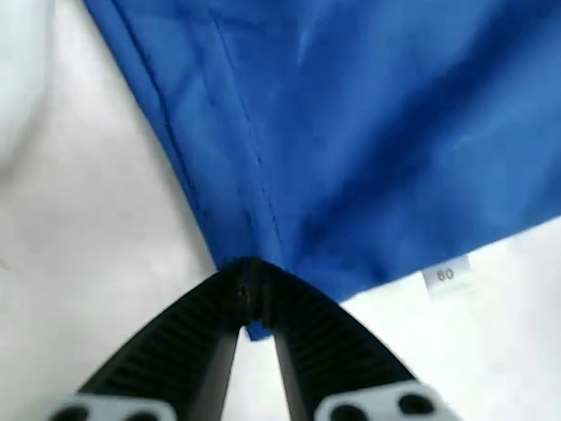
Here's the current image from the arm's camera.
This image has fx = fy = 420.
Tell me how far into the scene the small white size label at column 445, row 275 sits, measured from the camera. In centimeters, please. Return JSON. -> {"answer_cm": 15.5}
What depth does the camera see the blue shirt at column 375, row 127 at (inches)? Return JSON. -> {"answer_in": 5.3}
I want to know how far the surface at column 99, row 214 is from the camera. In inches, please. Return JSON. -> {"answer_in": 5.8}
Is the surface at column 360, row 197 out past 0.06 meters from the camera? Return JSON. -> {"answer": true}
